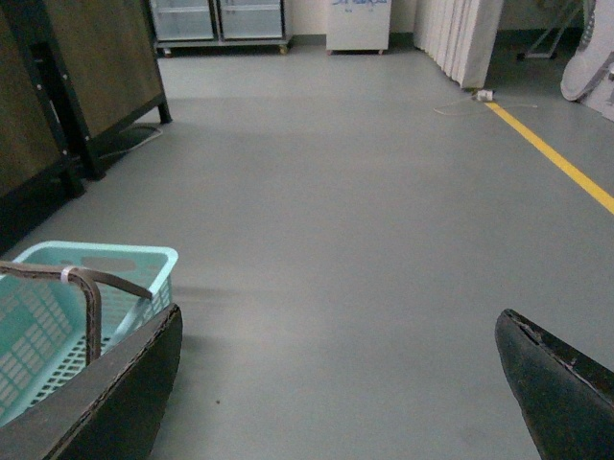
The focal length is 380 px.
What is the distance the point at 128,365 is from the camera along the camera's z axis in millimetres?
75

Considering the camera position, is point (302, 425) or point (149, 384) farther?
point (302, 425)

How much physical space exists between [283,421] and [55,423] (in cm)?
62.1

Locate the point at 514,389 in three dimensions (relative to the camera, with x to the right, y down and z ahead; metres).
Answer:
(0.050, 0.038, 0.092)

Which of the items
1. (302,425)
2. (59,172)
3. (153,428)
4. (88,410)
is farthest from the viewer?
(59,172)

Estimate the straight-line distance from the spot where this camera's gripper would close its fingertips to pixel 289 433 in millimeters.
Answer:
581

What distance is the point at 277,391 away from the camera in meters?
0.662

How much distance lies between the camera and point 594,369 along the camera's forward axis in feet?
0.246

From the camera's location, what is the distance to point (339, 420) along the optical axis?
61.9 cm

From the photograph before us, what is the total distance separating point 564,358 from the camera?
0.256 feet

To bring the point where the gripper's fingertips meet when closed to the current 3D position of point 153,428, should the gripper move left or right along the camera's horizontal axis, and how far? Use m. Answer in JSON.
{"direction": "left", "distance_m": 0.043}

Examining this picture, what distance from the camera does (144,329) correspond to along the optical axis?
0.085 meters

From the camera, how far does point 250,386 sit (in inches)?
26.45

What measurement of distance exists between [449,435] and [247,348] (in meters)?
0.378

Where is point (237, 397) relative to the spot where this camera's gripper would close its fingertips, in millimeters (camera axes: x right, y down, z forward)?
(-129, 259, 558)

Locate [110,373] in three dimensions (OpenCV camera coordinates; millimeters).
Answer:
(-38, 27, 73)

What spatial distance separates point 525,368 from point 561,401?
0.011 meters

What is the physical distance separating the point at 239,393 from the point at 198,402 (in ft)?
0.230

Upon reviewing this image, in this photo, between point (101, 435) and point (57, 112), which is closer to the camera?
point (101, 435)

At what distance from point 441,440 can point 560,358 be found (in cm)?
60.1

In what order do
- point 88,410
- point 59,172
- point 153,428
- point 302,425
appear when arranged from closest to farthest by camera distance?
point 88,410, point 153,428, point 302,425, point 59,172

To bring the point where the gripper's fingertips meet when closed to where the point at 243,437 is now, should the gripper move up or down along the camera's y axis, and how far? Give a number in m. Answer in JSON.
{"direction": "down", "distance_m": 0.297}

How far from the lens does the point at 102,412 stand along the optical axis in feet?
0.219

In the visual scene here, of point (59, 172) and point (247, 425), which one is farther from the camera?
point (59, 172)

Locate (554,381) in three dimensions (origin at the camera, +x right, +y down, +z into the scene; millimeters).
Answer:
(51, 31, 79)

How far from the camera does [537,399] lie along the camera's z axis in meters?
0.084

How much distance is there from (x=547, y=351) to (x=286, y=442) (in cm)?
59.3
